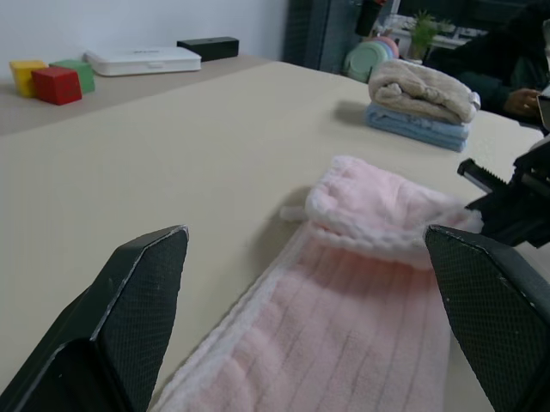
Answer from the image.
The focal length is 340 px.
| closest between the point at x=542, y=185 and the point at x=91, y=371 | The point at x=91, y=371. |
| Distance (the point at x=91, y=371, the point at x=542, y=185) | 277 mm. |
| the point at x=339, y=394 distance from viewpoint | 167 mm. |
